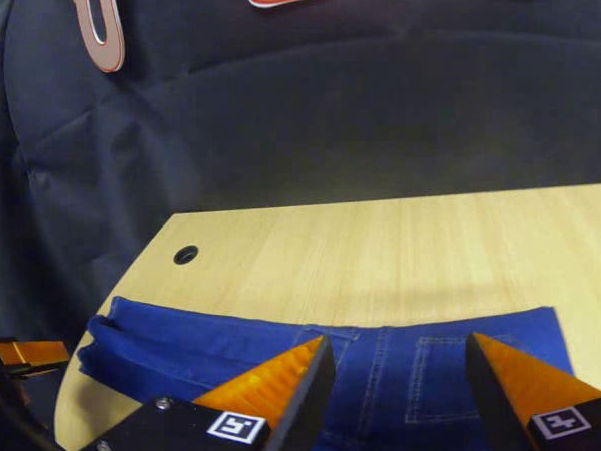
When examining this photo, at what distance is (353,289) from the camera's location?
423 mm

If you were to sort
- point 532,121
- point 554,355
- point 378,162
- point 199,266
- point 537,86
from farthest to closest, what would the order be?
1. point 199,266
2. point 378,162
3. point 532,121
4. point 537,86
5. point 554,355

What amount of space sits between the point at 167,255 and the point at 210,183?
0.628ft

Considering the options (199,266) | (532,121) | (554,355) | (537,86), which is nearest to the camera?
(554,355)

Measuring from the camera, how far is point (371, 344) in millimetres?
333

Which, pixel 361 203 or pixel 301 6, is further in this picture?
pixel 361 203

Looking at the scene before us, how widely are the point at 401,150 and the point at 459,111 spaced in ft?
0.384

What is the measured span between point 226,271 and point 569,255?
0.538 m

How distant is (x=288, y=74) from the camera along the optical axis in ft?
1.366

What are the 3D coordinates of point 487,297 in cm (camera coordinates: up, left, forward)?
(-10.5, -22.1, 33.5)

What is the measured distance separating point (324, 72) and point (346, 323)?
377 mm

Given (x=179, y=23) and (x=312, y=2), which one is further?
(x=179, y=23)

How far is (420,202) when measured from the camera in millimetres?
537

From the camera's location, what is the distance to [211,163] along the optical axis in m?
0.596

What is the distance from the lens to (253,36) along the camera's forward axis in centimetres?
38.1

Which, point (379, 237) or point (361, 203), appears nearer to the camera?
point (379, 237)

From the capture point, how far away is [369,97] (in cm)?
41.4

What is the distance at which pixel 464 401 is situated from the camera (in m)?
0.235

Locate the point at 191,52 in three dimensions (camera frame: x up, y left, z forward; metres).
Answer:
(0.294, 0.194, 0.421)

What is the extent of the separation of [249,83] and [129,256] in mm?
598

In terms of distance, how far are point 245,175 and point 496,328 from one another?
1.644ft

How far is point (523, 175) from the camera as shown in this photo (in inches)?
17.25

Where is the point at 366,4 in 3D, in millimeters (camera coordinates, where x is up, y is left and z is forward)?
(310, -59, 306)
